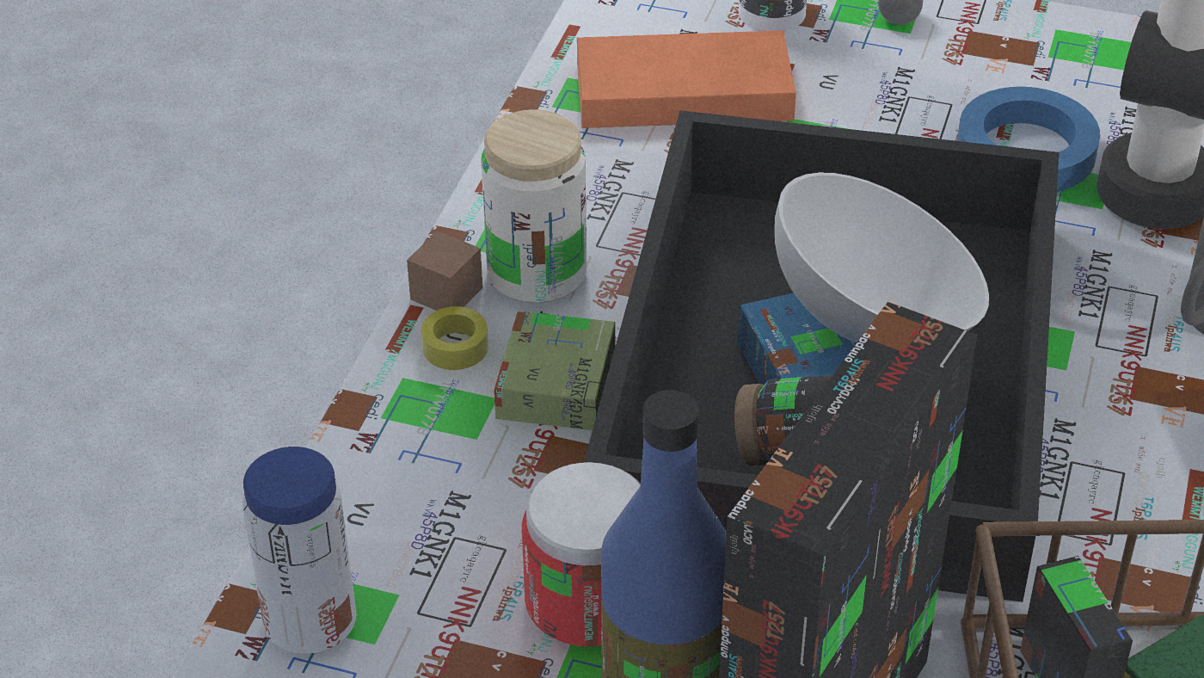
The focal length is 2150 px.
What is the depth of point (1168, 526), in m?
1.36
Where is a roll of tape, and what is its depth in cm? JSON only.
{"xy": [1040, 114], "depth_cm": 182.2}
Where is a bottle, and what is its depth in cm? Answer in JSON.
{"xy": [664, 558], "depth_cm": 119.5}
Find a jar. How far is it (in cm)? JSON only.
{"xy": [299, 549], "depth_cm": 134.0}
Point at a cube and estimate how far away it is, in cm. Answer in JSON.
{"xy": [445, 272], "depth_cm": 163.3}
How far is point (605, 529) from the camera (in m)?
1.37
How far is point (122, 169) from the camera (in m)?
2.95
